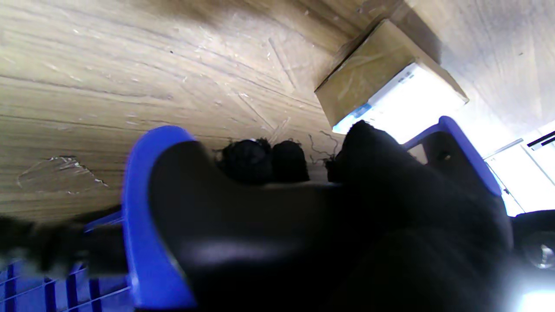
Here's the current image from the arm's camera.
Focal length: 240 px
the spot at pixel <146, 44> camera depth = 5.3 in
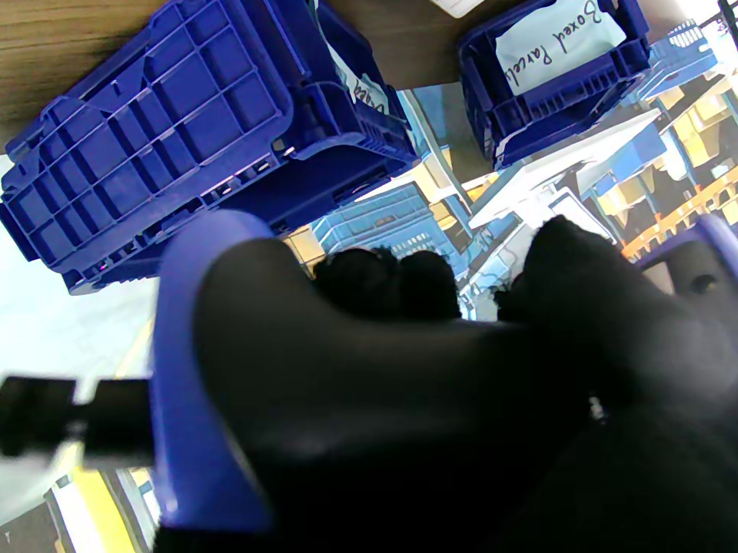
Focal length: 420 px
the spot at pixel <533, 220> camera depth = 28.8 in
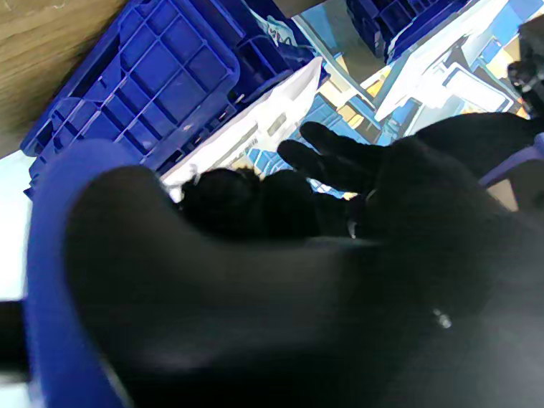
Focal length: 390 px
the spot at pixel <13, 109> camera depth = 14.9 in
